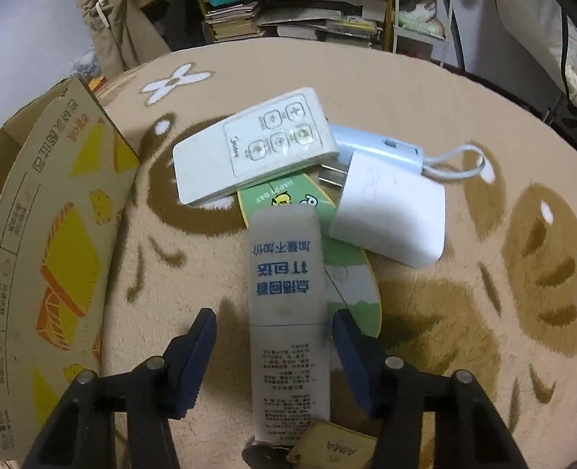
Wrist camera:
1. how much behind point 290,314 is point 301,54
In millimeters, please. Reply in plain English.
Around 132 millimetres deeper.
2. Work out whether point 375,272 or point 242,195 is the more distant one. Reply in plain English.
Point 242,195 is further away.
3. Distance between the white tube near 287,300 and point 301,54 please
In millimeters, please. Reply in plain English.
Around 286 millimetres.
